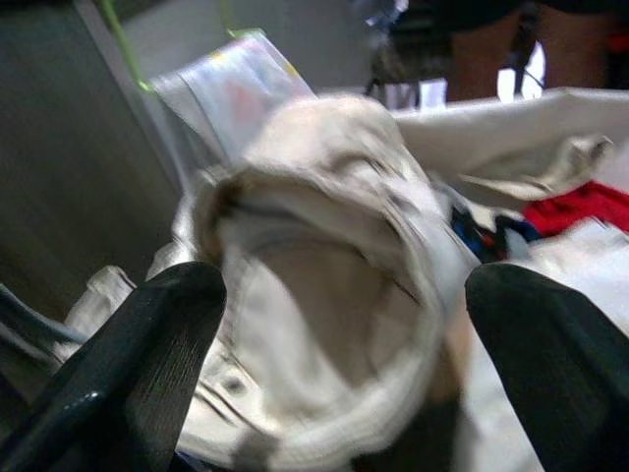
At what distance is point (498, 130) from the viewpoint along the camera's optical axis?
0.358 m

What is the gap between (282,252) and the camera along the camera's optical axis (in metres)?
0.177

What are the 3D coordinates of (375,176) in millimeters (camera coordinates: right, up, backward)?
(25, 27, -186)

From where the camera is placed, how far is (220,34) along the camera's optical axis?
0.499 meters

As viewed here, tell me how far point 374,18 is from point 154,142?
2.627 ft

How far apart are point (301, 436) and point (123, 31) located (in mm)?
401

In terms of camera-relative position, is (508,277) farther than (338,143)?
No

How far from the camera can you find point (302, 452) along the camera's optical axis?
0.131 metres

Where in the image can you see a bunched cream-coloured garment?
[324, 286]

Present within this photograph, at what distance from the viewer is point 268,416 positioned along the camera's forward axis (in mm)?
147

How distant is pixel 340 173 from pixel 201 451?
12.7 centimetres

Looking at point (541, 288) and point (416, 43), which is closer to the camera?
point (541, 288)

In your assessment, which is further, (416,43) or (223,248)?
(416,43)

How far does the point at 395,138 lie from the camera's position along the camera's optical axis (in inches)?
9.97

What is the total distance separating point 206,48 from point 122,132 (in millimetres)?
152

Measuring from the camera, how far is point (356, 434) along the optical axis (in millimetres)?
130

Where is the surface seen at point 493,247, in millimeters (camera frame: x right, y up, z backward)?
(134, -9, -313)

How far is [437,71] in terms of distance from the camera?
102.8 cm
